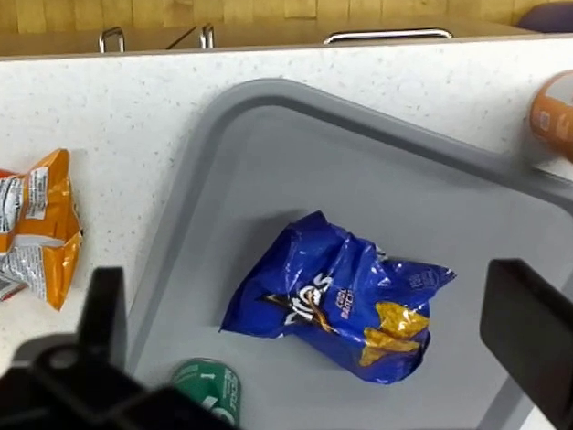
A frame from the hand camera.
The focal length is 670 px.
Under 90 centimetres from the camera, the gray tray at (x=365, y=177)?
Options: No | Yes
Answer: Yes
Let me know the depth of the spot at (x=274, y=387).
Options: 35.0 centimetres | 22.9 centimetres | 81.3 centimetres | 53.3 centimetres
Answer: 53.3 centimetres
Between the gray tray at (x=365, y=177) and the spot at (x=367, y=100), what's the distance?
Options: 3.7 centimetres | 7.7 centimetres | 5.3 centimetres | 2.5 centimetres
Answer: 5.3 centimetres
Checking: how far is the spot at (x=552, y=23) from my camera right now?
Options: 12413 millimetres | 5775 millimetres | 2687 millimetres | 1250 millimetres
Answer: 1250 millimetres
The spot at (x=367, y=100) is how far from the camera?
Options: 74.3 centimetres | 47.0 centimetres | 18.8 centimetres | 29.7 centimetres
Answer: 47.0 centimetres
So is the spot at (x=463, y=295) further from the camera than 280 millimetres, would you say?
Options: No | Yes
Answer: Yes
